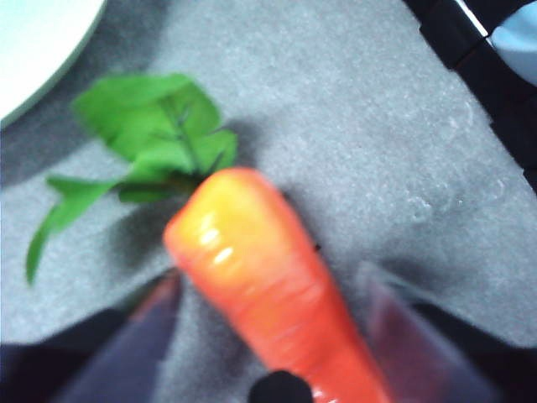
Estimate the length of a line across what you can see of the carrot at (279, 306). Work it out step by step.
Actual span ~ 3.5 cm
Edges: (243, 338), (325, 267)
Span in pixels = sqrt((325 - 243)**2 + (338 - 267)**2) = 108 px
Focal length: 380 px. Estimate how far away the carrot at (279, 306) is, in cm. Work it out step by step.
Depth = focal length * actual span / span in pixels = 380 * 3.5 / 108 = 12.3 cm
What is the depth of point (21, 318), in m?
0.135
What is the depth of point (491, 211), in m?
0.159
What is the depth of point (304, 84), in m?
0.163
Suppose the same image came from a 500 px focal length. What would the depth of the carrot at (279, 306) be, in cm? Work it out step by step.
Depth = focal length * actual span / span in pixels = 500 * 3.5 / 108 = 16.2 cm
